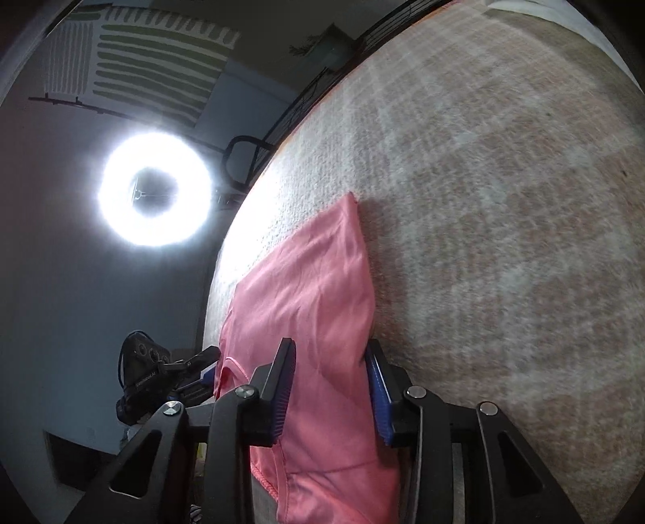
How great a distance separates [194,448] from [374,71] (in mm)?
329

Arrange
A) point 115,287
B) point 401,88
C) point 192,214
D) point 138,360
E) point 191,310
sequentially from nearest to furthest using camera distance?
point 401,88
point 138,360
point 192,214
point 115,287
point 191,310

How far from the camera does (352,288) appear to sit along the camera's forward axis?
5.14 inches

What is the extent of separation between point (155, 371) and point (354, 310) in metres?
0.272

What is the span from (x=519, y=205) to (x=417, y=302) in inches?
2.48

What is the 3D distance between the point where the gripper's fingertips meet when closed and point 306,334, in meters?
0.016

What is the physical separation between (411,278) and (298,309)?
74 mm

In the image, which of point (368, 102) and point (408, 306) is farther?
point (368, 102)

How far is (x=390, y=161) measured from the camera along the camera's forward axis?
0.468 feet

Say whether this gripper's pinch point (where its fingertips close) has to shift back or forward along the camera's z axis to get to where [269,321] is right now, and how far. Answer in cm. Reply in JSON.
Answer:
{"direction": "forward", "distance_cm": 5.2}

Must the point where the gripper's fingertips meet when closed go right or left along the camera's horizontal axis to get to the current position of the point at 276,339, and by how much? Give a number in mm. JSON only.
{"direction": "left", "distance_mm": 34}

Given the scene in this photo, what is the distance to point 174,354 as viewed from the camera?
203.0 centimetres

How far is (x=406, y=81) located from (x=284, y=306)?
0.209 m

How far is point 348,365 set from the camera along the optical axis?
11.1 cm

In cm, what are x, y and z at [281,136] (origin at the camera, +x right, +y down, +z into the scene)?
(-15.6, -53.1, 79.1)

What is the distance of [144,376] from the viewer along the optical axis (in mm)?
235

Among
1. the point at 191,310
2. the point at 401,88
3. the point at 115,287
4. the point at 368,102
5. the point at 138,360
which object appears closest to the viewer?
the point at 401,88

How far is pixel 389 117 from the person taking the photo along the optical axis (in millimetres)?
154

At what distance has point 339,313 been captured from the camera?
5.07 inches

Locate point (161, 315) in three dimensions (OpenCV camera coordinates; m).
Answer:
(-1.547, 0.325, 1.972)

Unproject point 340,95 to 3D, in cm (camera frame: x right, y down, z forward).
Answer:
(2.0, -22.7, 24.1)

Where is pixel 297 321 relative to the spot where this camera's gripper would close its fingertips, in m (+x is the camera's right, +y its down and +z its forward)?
(-0.018, -0.011, 0.023)

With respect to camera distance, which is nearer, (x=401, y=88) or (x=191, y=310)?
(x=401, y=88)

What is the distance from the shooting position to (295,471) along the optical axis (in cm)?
12.1

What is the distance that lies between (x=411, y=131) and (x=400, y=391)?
0.149m

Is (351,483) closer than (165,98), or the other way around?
(351,483)

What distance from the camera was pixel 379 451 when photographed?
0.091 meters
